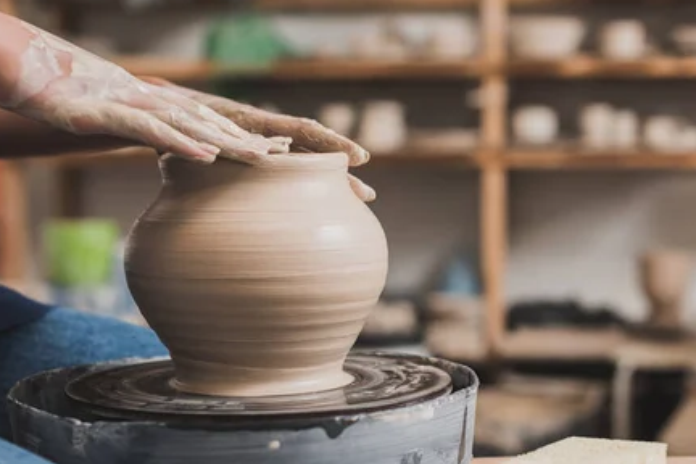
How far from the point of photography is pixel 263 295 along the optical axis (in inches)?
43.9

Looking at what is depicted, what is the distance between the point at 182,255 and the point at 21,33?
25 centimetres

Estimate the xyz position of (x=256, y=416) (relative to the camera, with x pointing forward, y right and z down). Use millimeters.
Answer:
(1007, -78, 158)

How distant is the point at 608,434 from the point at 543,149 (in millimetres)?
1094

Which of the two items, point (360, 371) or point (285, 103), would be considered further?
point (285, 103)

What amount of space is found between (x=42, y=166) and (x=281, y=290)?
14.1 ft

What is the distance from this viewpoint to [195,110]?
44.5 inches

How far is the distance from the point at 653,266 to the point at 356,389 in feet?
11.1

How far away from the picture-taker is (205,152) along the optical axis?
1.09 m

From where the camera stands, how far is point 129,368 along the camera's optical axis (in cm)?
130

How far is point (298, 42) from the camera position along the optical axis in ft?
16.7

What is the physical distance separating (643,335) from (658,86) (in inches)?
45.3

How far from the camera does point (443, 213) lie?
16.5ft

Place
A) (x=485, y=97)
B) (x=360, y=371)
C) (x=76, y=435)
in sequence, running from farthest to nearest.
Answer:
(x=485, y=97) > (x=360, y=371) > (x=76, y=435)

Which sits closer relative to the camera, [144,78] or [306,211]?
[306,211]

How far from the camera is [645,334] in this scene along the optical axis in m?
4.27

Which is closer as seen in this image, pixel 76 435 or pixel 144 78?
pixel 76 435

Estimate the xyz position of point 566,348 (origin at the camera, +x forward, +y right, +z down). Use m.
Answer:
(4.19, 0.78, 0.42)

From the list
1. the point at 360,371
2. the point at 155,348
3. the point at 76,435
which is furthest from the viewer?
the point at 155,348

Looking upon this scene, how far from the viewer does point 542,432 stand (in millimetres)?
3437

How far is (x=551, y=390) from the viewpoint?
12.9 ft

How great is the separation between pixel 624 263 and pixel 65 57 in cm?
408

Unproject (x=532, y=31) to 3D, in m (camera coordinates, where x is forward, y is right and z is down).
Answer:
(4.32, 0.68, -0.74)
